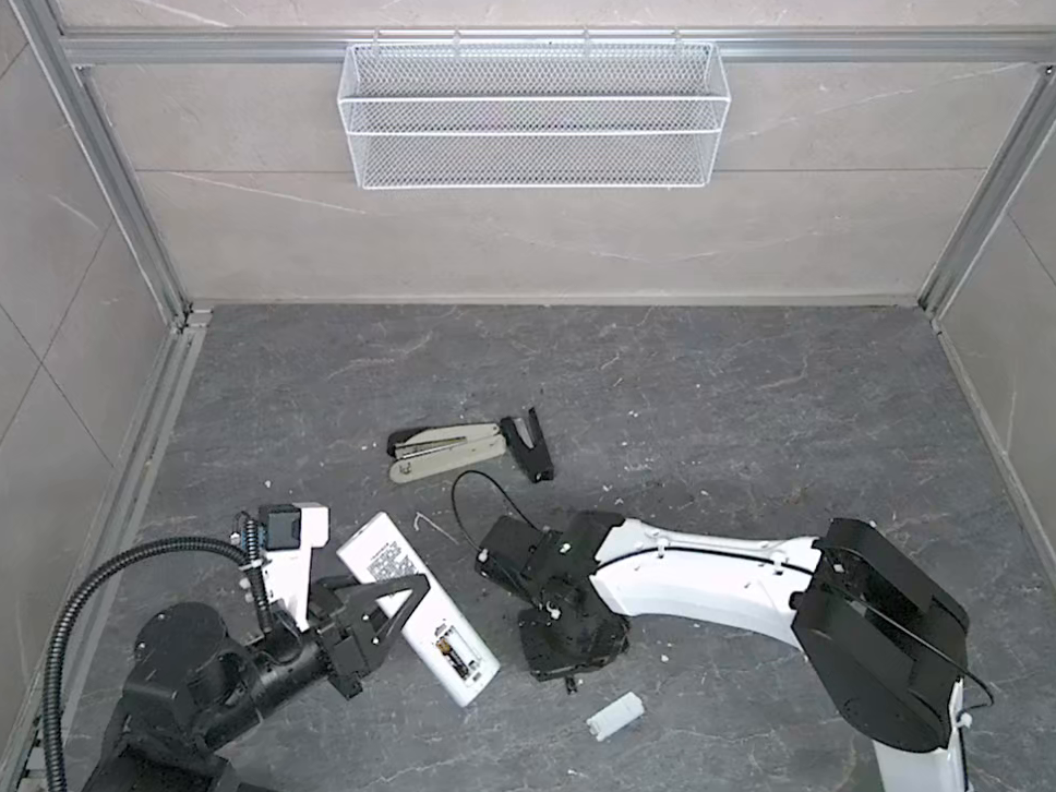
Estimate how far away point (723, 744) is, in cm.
83.0
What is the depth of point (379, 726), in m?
0.838
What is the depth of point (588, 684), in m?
0.867
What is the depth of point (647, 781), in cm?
80.7
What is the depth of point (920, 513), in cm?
100.0
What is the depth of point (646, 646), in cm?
89.5
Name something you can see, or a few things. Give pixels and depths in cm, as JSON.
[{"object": "white remote battery cover", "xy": [619, 714], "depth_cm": 84.7}, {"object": "grey black stapler", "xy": [419, 451], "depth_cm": 103.6}, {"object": "white wire mesh basket", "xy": [407, 126], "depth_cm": 89.8}]
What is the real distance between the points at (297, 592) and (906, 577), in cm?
42.7
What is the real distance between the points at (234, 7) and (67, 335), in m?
0.445
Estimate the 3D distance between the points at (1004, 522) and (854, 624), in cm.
65.3
